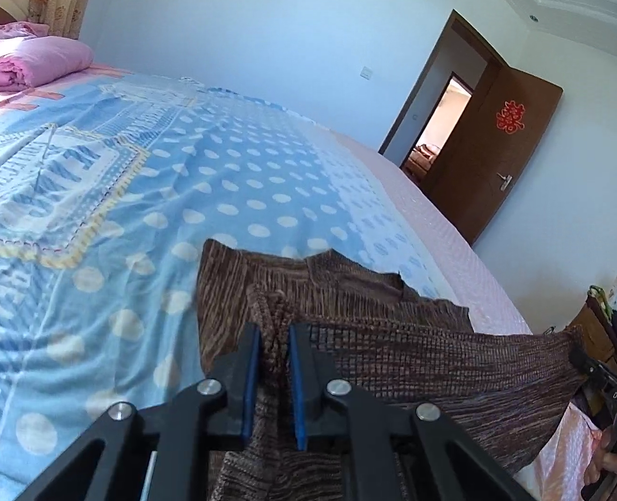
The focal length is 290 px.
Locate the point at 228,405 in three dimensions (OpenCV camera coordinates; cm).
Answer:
(-2.1, 4.2, 6.8)

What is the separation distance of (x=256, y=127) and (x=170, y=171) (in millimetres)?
462

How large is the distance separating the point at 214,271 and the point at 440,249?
1.927 feet

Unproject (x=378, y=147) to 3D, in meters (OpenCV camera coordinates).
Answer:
(0.634, -0.903, 2.398)

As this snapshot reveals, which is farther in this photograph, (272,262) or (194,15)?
(194,15)

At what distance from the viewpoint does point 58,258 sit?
192 millimetres

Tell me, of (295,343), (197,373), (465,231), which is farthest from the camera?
(465,231)

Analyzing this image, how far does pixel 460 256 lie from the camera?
733mm

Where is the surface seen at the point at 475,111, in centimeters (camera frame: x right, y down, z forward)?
(173.2, -139.5, 235.4)

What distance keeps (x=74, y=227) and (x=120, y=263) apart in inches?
2.85

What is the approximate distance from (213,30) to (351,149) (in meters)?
1.46

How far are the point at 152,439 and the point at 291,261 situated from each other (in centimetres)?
29.6

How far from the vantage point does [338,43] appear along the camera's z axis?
5.866ft

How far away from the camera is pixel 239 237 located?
354 millimetres

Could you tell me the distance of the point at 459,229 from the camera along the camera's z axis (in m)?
2.44

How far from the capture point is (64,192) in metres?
0.25

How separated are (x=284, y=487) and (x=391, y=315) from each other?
26.2cm

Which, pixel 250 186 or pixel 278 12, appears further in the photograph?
pixel 278 12

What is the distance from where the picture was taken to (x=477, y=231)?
7.417 ft

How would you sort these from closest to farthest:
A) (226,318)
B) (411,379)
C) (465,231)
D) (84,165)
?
(411,379) → (226,318) → (84,165) → (465,231)

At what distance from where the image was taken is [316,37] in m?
1.73

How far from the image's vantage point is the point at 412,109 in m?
3.80

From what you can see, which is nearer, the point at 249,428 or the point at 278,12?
the point at 249,428
